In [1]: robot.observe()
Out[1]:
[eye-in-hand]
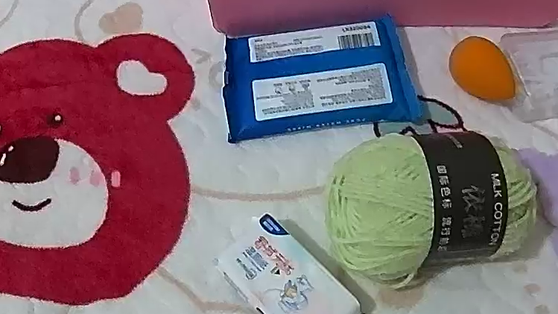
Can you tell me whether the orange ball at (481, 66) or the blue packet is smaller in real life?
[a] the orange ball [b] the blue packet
[a] the orange ball
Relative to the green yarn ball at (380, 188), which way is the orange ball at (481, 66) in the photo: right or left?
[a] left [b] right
[b] right
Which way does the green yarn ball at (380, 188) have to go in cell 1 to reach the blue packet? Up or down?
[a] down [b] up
[b] up
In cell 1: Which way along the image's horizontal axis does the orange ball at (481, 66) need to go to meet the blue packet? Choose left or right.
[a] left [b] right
[a] left
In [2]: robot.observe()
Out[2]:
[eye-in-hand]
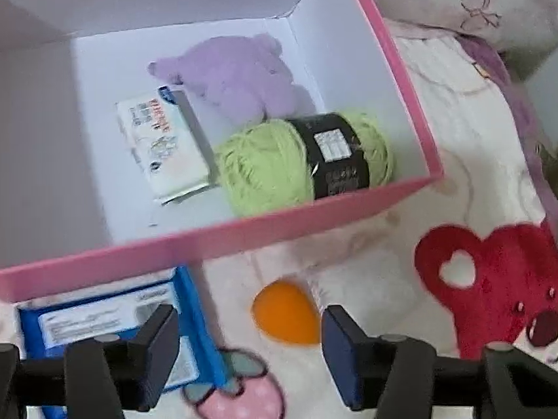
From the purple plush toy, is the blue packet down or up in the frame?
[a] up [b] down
[b] down
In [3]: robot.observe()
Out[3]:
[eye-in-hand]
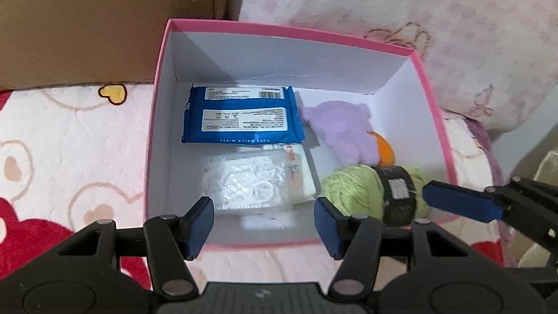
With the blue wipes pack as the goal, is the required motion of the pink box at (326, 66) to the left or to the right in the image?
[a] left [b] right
[a] left
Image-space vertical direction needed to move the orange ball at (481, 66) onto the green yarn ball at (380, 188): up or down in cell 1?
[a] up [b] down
[b] down
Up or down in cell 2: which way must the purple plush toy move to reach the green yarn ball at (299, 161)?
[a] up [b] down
[b] down
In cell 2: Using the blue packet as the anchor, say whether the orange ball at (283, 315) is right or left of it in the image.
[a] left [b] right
[b] right
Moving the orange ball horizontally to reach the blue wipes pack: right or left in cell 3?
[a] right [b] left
[b] left
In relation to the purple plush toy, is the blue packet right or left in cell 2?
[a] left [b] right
[a] left
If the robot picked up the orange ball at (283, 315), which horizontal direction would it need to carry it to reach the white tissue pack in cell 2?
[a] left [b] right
[a] left
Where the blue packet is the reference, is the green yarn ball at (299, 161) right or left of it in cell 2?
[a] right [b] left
[a] right
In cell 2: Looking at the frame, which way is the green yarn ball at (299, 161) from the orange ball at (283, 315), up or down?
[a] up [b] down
[a] up
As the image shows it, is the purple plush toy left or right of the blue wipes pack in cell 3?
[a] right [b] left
[a] right
